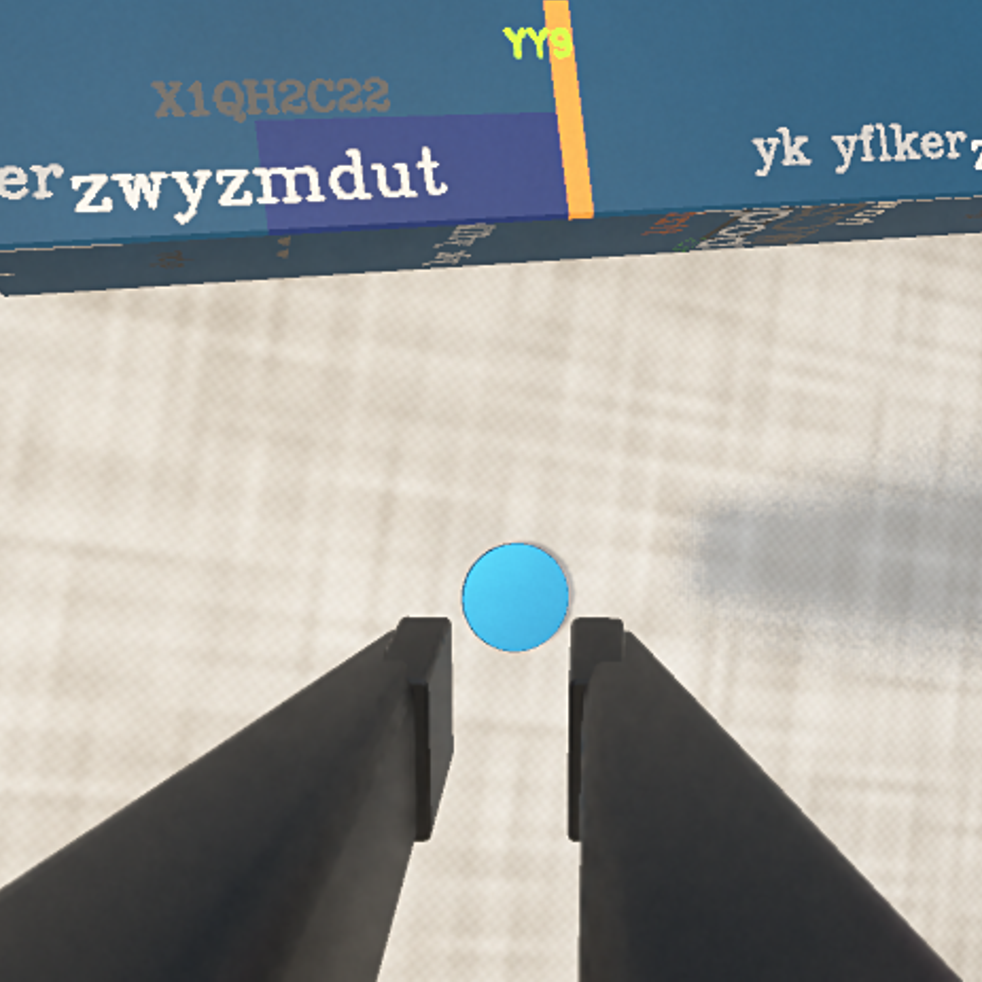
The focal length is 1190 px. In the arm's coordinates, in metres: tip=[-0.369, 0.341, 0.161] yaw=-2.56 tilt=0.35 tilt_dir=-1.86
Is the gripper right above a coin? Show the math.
Coin: at (514, 597)
Where the gripper would land: (432, 637)
Offset right in the image: about 0.016 m
Offset up in the image: about 0.008 m
Image right, in the arm's axes = (cos(yaw), sin(yaw)) = (cos(-2.56), sin(-2.56)) = (-0.836, -0.549)
Image up, in the arm's axes = (-sin(yaw), cos(yaw)) = (0.549, -0.836)
Move = offset right * image right + offset up * image up = 0.016 * (-0.836, -0.549) + 0.008 * (0.549, -0.836) = (-0.009, -0.015) m
Goal = tip + move = (-0.369, 0.341) + (-0.009, -0.015) = (-0.378, 0.326) m
Distance to move = sqrt((-0.009)^2 + (-0.015)^2) = 0.017 m
Lined up (within 0.02 m)? 0.017 < 0.02, so yes
